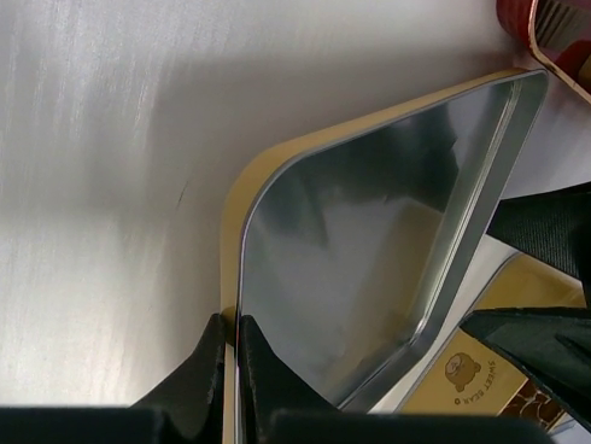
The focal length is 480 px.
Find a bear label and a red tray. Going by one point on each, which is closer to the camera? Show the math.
Bear label: at (464, 372), depth ≈ 33.9 cm
Red tray: at (522, 10), depth ≈ 17.9 cm
Compare the depths: 17.9 < 33.9
Closer to the camera: red tray
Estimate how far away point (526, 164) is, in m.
0.275
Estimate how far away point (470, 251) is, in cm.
27.6
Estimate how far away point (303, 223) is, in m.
0.192
